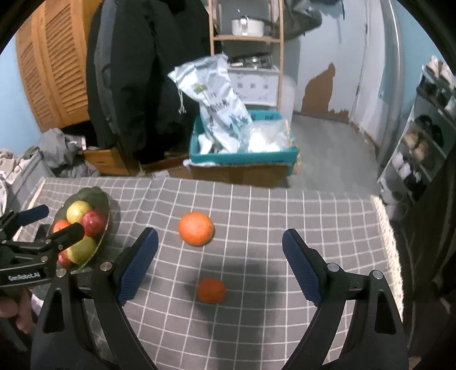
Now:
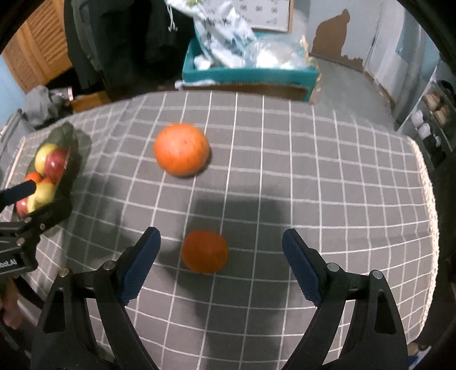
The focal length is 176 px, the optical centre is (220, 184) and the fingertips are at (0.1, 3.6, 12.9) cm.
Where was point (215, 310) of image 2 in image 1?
[216, 327]
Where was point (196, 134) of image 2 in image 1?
[206, 220]
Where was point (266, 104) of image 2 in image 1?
[253, 192]
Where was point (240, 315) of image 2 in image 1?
[233, 330]
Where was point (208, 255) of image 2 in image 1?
[214, 292]
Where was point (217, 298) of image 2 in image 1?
[218, 319]
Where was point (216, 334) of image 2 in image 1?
[218, 342]
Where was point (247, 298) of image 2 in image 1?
[238, 320]
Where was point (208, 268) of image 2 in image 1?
[214, 300]
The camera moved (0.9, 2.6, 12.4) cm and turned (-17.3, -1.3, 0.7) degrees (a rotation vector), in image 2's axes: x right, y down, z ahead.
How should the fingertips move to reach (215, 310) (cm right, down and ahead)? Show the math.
Same point in image 1: (216, 327)
Lens distortion: too large to triangulate
Estimated depth ~ 14.9 cm
Right of the camera ~ -0.6 cm
Down from the camera ~ 13.2 cm
From the fingertips = (right, down, depth) - fingertips = (-0.6, 13.2, 14.9) - (0.1, 3.6, 12.9) = (-0.7, 9.6, 2.0) cm
Is that point where the fingertips would close? no
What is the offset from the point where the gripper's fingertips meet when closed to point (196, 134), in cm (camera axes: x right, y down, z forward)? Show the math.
Same point in image 1: (206, 220)
Lens distortion: too large to triangulate
Estimated depth ~ 18.6 cm
Right of the camera ~ -2.6 cm
Down from the camera ~ -5.5 cm
From the fingertips = (right, down, depth) - fingertips = (-2.6, -5.5, 18.6) - (0.1, 3.6, 12.9) = (-2.7, -9.1, 5.7) cm
Is that point where the fingertips would close? no
